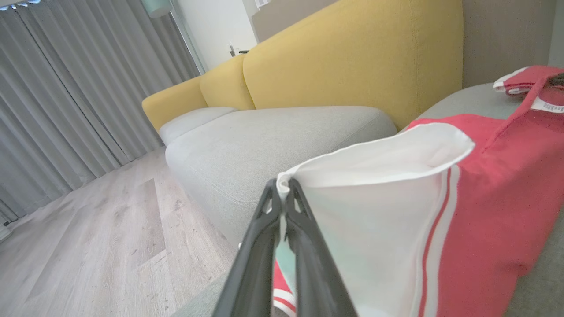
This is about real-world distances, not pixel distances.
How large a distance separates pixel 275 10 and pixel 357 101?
0.934 meters

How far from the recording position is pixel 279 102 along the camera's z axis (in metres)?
1.215

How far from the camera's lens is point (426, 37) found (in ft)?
1.814

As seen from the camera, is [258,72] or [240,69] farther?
[240,69]

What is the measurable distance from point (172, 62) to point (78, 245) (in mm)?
2576

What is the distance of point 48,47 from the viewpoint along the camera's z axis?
7.417 ft

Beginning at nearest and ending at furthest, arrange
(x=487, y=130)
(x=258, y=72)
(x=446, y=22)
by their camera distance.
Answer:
(x=487, y=130), (x=446, y=22), (x=258, y=72)

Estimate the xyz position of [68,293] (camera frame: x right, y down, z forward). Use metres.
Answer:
(-0.965, 0.571, 0.909)

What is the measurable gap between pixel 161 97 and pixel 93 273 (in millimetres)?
1847

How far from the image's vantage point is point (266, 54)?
1106 millimetres

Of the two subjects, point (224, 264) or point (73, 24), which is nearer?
point (224, 264)

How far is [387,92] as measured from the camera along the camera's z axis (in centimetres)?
66.6

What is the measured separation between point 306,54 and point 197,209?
0.945 metres

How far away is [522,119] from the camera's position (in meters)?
0.216

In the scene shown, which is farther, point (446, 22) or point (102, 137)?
point (102, 137)

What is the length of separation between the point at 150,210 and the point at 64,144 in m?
2.237

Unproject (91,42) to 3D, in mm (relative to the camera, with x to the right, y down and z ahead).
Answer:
(-2276, -1507, 2455)

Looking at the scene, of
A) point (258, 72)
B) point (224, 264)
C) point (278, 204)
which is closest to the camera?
point (278, 204)

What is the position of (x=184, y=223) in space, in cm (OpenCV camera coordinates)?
(-50.2, 28.9, 110.2)

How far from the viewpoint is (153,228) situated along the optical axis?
3.802 feet

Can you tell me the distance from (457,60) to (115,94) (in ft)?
11.244

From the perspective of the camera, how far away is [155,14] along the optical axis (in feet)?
7.794

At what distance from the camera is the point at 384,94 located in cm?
67.9
